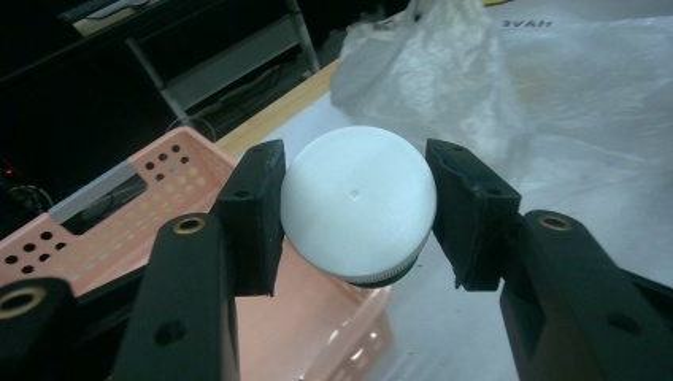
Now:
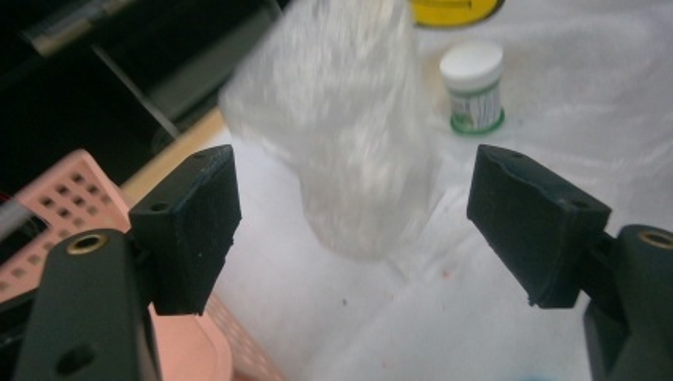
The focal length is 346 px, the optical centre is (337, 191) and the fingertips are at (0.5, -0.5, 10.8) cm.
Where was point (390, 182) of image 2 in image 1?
[497, 151]
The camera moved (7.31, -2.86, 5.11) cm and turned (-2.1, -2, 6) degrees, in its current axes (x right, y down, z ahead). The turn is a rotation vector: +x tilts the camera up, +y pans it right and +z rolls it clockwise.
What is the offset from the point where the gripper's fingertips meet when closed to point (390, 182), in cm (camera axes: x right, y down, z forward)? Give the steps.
Same point in image 1: (497, 151)
Lens distortion: small
With the camera's turn undone = (497, 151) rotated by (2.1, 2, -6) degrees = (507, 120)
Shift in x = 507 - 390 = 117 px
Pixels from centre = 507 - 337 = 170 px
Depth = (focal length * move right - pixels from centre * move ahead) / shift = (346 * 7.31 - 170 * 5.11) / 117 = (2529.26 - 868.7) / 117 = 1660.56 / 117 = 14.2 cm
Right of the camera = (x - centre x) * depth / focal length = (390 - 337) * 14.2 / 346 = 2.2 cm
Down from the camera = (y - centre y) * depth / focal length = (182 - 191) * 14.2 / 346 = -0.4 cm
Offset = (right, down, depth) - fingertips = (2.2, -0.4, 14.2) - (0.5, -0.5, 10.8) = (1.7, 0.1, 3.4) cm
Between the fingers? no
